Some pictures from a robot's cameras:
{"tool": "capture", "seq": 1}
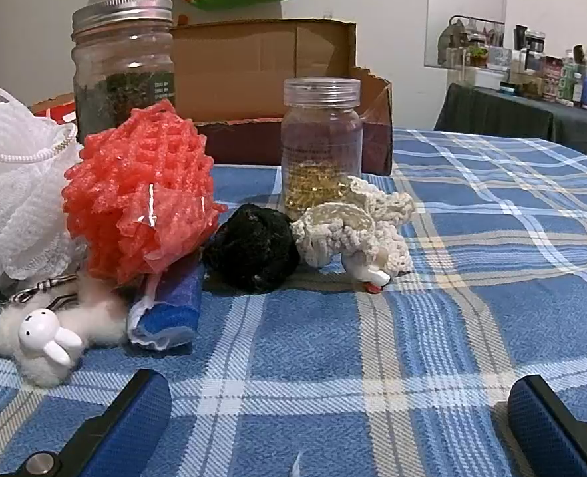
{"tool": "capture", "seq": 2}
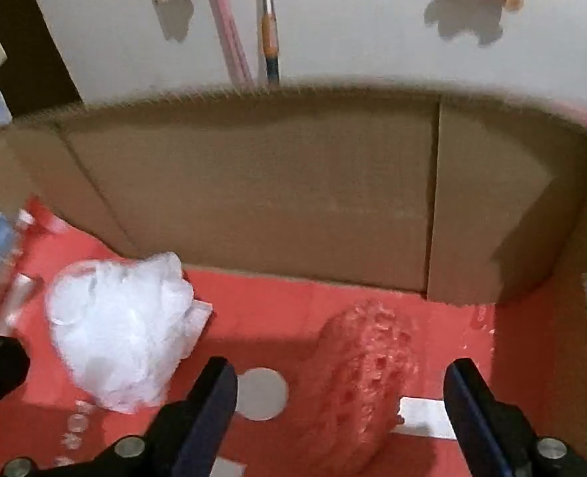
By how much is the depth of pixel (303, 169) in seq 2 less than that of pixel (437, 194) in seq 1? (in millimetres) 82
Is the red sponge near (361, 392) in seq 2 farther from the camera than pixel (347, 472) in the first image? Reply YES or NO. YES.
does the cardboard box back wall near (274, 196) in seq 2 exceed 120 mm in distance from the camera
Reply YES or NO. YES.
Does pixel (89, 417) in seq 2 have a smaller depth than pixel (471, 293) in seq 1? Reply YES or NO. NO.
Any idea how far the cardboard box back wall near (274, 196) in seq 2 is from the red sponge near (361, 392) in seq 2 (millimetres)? 104
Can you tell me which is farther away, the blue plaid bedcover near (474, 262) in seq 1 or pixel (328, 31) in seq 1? pixel (328, 31) in seq 1
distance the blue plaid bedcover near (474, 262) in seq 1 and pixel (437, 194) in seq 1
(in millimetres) 101
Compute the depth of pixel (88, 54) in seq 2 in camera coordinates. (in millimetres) 1251
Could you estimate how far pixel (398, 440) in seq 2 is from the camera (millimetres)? 188
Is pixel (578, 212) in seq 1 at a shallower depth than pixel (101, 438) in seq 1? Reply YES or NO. NO.
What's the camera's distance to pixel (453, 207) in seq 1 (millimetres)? 243
